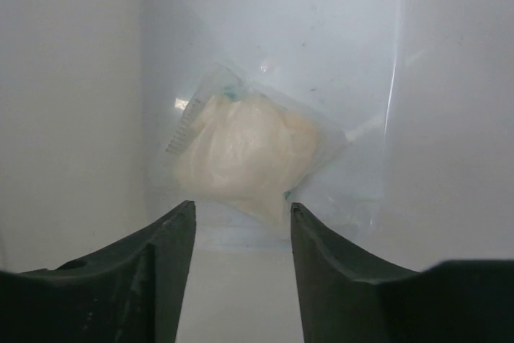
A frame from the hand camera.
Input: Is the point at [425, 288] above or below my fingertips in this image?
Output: In the image, the point at [425, 288] is below the fingertips.
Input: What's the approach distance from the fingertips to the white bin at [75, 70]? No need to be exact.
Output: That'd be 12 cm.
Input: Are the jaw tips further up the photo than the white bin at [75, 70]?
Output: No.
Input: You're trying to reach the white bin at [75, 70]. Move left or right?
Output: It's left for the white bin at [75, 70].
